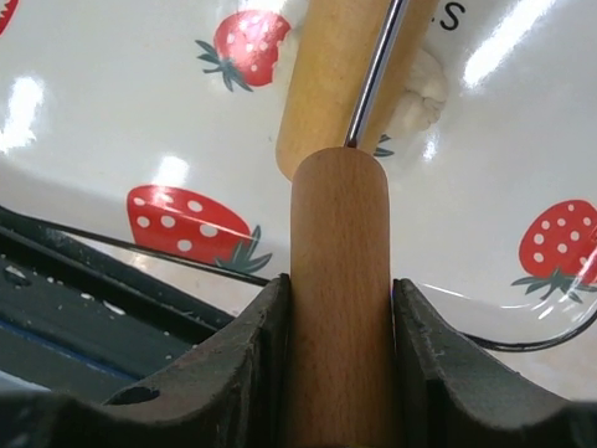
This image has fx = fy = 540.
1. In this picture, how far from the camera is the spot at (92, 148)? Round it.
28 cm.
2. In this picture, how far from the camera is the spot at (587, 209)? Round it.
25 cm.
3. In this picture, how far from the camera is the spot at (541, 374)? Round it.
33 cm.
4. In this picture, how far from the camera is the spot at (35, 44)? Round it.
25 cm.
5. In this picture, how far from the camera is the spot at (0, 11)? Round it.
24 cm.
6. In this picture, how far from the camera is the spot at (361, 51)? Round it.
16 cm.
